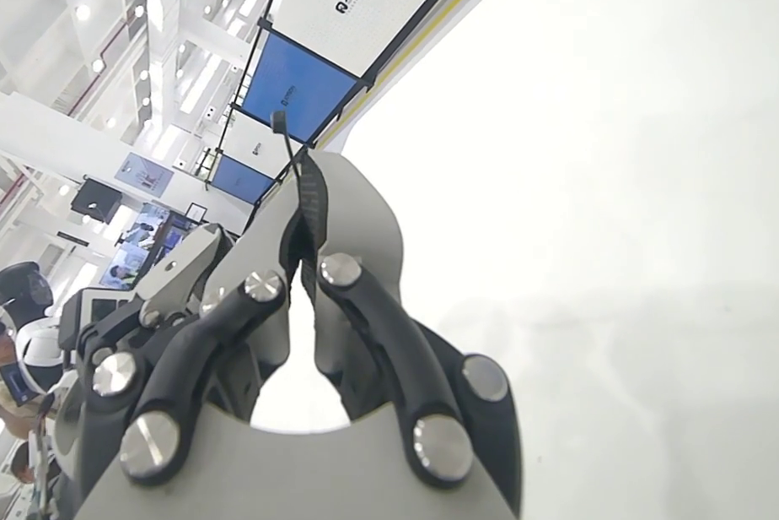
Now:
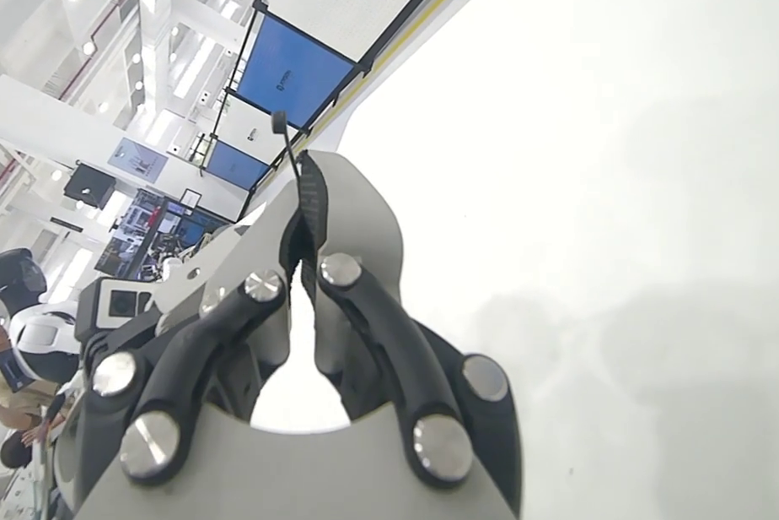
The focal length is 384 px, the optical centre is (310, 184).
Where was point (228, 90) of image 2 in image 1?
[233, 105]
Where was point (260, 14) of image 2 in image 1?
[264, 32]
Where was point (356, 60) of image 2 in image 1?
[359, 75]
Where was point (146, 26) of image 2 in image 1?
[154, 44]
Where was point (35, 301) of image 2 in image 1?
[41, 315]
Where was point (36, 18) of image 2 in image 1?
[47, 38]
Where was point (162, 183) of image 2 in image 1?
[168, 197]
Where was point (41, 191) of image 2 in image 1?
[48, 205]
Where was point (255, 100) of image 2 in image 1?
[259, 115]
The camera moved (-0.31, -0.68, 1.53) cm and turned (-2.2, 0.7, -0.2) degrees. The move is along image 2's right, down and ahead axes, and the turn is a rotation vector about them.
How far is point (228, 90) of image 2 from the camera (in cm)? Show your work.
In image 1: (233, 105)
Lens distortion: small
Without the rotation = (233, 105) rotated by (2.2, -0.7, 0.2) degrees = (228, 89)
Parallax in y = 89 - 90 = -1 px, too small to triangulate
Estimated depth ~ 400.1 cm
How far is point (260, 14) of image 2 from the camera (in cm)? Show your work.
In image 1: (264, 32)
Lens distortion: small
Without the rotation = (264, 32) rotated by (2.2, -0.7, 0.2) degrees = (259, 14)
Parallax in x = 259 - 260 = -1 px, too small to triangulate
Estimated depth ~ 313.4 cm
